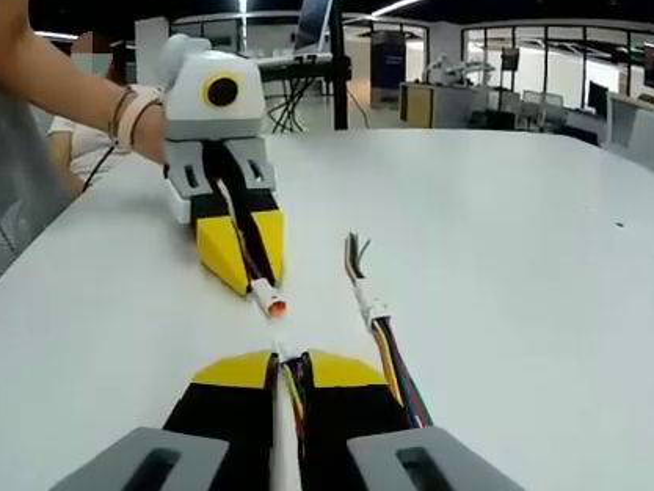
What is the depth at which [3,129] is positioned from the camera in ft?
0.657

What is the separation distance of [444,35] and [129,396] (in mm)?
7018

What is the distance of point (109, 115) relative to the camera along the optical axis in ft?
0.822

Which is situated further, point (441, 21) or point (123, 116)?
point (441, 21)

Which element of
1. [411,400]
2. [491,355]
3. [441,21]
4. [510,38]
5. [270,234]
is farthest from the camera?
[441,21]

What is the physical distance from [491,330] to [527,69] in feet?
21.198

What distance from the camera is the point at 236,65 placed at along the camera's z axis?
20.0 centimetres

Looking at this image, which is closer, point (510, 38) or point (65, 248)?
point (65, 248)

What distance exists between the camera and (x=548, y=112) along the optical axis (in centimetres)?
403.4

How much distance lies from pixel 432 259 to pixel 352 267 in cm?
6.0

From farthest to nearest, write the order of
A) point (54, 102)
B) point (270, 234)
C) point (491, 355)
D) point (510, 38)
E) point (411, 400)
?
point (510, 38) → point (54, 102) → point (270, 234) → point (491, 355) → point (411, 400)

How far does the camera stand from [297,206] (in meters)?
0.305

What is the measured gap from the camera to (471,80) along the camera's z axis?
4813 mm

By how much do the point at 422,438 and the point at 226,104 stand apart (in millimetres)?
225

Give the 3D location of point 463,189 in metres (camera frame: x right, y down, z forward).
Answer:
(0.157, -0.060, 0.353)

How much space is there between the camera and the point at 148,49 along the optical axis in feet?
15.774

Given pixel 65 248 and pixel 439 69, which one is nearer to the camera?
pixel 65 248

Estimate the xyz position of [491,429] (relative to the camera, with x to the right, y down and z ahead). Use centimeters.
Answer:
(7.0, 7.7, 11.1)

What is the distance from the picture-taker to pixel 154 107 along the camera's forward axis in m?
0.245

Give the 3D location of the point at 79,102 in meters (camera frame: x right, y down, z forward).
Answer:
(-0.247, -0.139, 0.241)

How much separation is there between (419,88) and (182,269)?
17.569 feet

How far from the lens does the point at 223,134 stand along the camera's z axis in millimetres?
230

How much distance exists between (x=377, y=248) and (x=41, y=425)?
0.763 ft
